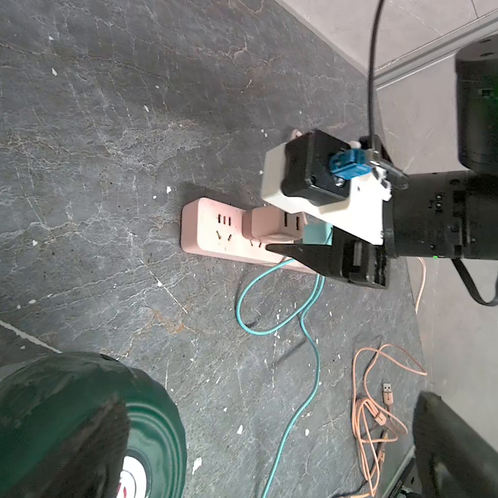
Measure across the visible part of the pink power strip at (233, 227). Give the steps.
Real size ~ 4.7 cm
Edges: (229, 259), (237, 208)
Apparent size = sqrt((237 - 229)**2 + (259 - 208)**2) = 52 px
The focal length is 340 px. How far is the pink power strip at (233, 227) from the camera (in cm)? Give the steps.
Depth = focal length * real size / apparent size = 340 * 4.7 / 52 = 30.7 cm
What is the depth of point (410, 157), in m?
0.824
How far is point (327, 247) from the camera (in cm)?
26.2
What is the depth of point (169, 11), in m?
0.340
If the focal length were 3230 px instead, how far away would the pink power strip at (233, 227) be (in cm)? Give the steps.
Depth = focal length * real size / apparent size = 3230 * 4.7 / 52 = 291.9 cm
